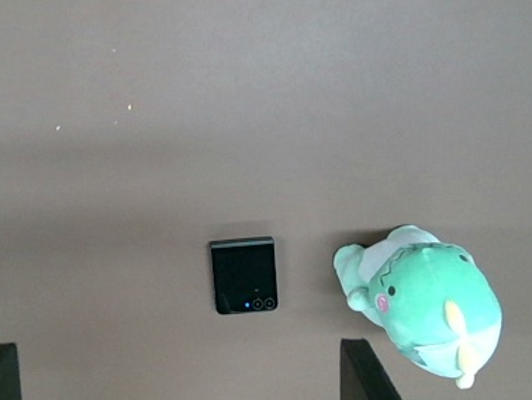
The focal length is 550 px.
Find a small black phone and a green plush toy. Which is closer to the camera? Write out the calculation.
Small black phone: pixel (245, 275), depth ≈ 60.5 cm
Green plush toy: pixel (422, 300), depth ≈ 44.2 cm
Depths: 44.2 < 60.5
Closer to the camera: green plush toy
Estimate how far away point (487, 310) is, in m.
0.438
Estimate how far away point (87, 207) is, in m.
0.609
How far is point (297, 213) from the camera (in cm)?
61.1
